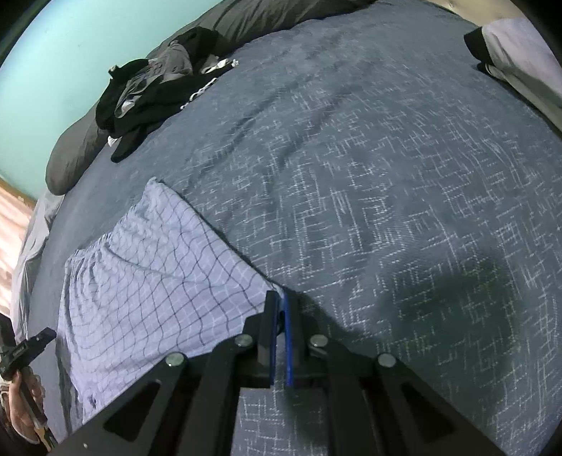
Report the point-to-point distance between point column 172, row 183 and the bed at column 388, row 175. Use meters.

Around 0.228m.

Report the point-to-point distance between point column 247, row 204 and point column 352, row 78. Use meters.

Around 0.196m.

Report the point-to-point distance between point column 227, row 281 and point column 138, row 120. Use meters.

Around 0.516m.

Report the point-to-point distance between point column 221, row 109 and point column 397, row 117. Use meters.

Around 0.253m.

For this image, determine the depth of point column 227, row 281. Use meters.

Around 0.142m.

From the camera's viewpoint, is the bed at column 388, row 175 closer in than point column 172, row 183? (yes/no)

Yes.

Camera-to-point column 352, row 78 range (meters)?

Around 0.206m.

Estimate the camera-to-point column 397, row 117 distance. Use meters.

Around 0.155m.

